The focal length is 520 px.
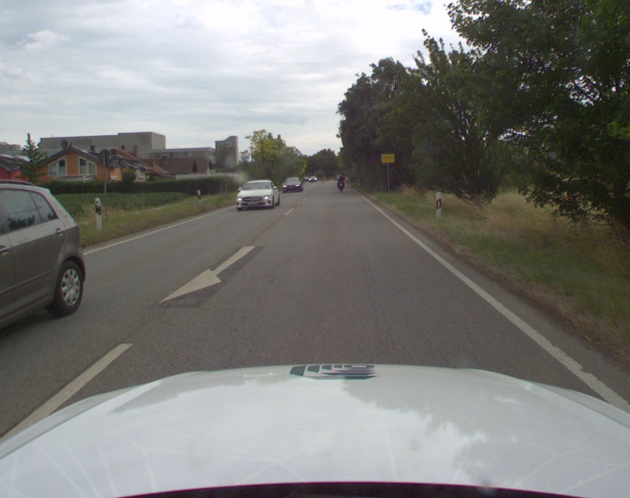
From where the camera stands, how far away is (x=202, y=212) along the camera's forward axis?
2416cm

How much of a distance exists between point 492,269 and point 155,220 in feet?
45.3

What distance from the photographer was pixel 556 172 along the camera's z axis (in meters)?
9.34

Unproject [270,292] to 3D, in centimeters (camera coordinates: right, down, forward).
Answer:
(-57, 53, 686)

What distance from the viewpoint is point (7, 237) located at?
4858 mm

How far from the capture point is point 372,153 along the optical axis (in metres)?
41.8

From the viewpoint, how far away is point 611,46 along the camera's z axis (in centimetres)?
727

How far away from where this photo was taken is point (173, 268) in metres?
8.98

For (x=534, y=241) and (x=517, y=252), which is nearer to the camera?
(x=517, y=252)

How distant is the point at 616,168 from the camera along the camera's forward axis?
8.21 meters

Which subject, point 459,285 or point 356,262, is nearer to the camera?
point 459,285

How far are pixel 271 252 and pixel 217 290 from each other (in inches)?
137

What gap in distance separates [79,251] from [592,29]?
23.4ft

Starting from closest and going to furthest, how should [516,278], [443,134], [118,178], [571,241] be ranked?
[516,278]
[571,241]
[443,134]
[118,178]

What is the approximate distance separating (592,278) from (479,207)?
412 inches

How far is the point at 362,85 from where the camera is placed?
139 ft

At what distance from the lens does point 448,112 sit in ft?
56.1

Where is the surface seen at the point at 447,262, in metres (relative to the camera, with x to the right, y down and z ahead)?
(2.21, 0.20, 8.66)

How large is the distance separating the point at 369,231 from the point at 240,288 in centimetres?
699

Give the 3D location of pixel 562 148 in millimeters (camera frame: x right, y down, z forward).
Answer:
(4397, -1755, 8884)

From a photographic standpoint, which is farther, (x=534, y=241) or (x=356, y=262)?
(x=534, y=241)

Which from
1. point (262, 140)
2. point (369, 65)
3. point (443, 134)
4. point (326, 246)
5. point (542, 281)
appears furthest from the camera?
point (262, 140)

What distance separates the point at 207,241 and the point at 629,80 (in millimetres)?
9387
